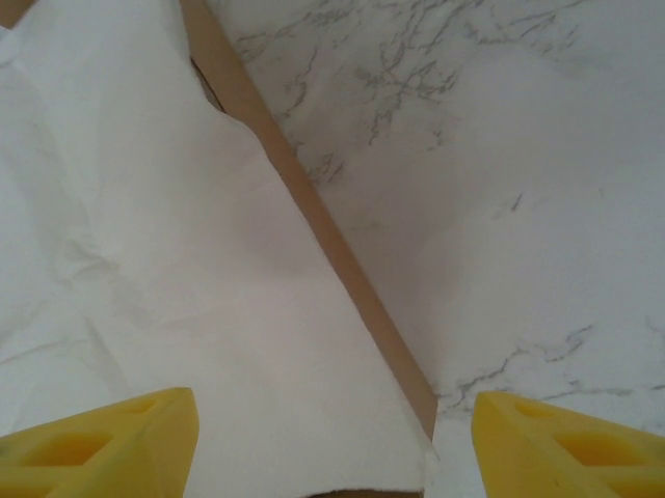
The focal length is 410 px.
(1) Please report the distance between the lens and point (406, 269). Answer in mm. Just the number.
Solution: 161
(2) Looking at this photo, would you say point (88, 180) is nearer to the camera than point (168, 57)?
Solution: no
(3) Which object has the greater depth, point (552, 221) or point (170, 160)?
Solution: point (552, 221)
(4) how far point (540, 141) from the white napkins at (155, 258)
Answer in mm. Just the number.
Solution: 138
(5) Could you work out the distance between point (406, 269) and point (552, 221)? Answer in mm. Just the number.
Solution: 54
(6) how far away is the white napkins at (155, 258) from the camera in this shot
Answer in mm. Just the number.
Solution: 134
